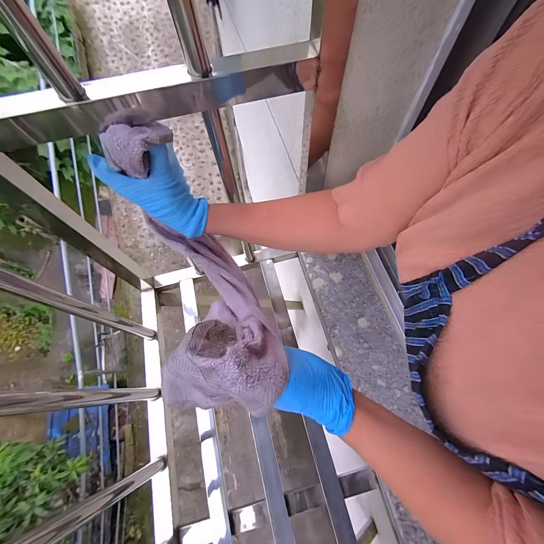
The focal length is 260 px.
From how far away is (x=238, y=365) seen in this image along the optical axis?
0.702ft

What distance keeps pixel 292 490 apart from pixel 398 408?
23.2cm

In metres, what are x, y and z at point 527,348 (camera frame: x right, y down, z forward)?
(0.163, 0.049, 0.164)

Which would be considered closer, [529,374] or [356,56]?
[529,374]

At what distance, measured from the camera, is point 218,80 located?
242 millimetres

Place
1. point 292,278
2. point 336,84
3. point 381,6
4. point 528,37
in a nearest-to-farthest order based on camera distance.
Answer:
point 528,37
point 381,6
point 336,84
point 292,278

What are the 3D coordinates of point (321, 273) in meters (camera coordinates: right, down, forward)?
(0.107, 0.003, 0.550)

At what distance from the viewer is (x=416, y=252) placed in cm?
24.9

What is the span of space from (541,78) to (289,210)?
25.1 centimetres

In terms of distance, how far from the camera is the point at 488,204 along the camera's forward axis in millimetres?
178

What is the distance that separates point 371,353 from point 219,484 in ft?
1.823

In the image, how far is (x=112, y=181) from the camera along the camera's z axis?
295mm

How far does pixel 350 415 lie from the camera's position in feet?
0.828

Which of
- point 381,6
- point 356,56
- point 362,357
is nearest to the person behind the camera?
point 381,6

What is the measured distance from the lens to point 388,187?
0.919ft

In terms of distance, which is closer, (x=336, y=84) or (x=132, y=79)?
(x=132, y=79)

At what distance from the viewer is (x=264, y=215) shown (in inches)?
14.43

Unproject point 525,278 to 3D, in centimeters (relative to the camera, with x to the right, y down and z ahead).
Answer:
(16.2, 0.4, 16.3)

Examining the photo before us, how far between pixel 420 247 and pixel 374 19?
0.688 feet

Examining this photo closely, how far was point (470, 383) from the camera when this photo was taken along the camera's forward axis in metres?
0.204

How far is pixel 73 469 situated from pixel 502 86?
3.034 meters

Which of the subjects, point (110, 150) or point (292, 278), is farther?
point (292, 278)

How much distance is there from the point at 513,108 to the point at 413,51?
156 millimetres
